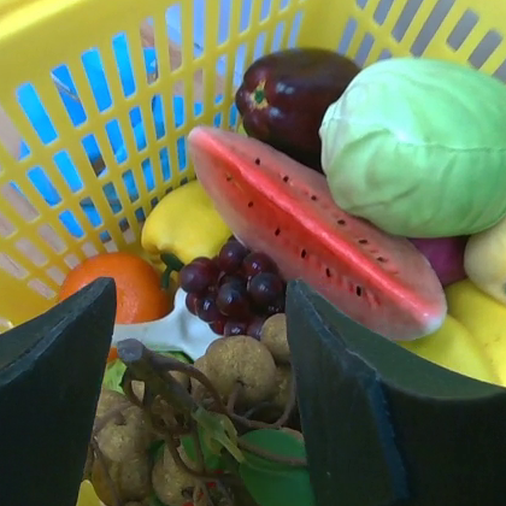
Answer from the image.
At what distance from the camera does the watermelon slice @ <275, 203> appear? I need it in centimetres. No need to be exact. 23
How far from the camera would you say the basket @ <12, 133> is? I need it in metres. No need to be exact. 0.21
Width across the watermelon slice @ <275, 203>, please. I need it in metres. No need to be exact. 0.05
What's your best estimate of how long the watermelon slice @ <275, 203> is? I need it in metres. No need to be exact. 0.15
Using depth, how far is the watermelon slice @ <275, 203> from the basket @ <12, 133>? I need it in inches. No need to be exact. 5
